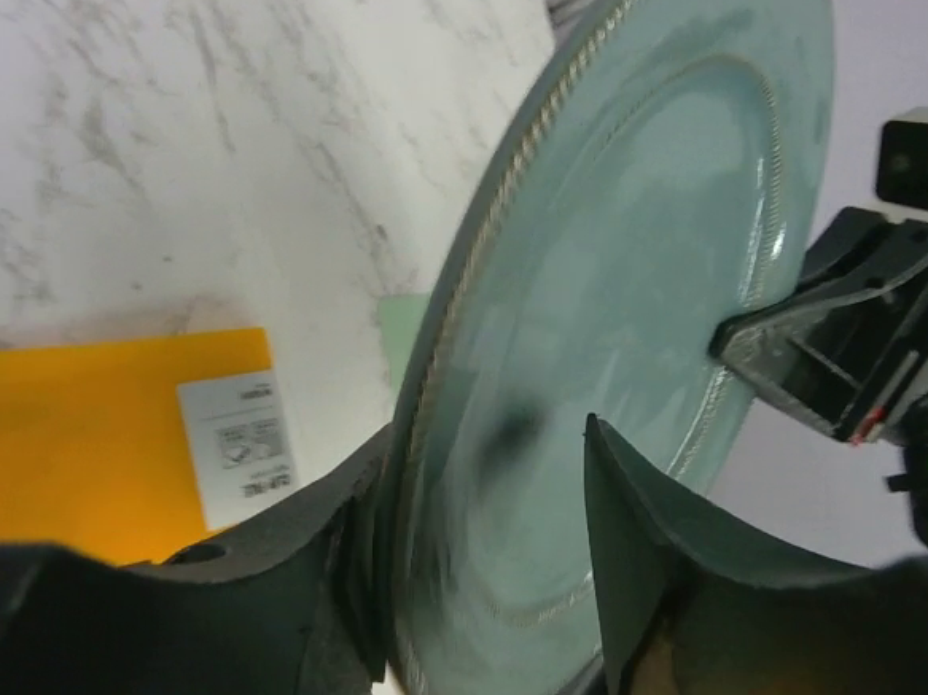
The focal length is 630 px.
how much to nudge the hand left or right for the grey-green plate at (640, 212)
Answer:
right by 3.7cm
How far is the grey-green plate at (640, 212) beyond where the jaws currently end, along the gripper axis?
Answer:
5.0cm
